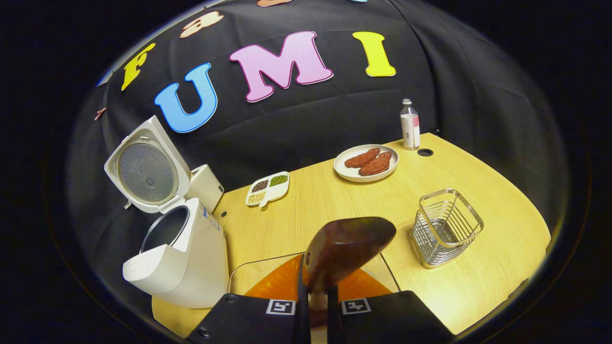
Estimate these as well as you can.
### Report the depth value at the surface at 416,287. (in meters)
0.154

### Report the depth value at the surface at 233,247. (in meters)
0.371

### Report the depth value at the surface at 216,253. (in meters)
0.270

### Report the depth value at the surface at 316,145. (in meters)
0.707

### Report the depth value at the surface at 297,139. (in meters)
0.685

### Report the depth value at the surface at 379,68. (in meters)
0.561

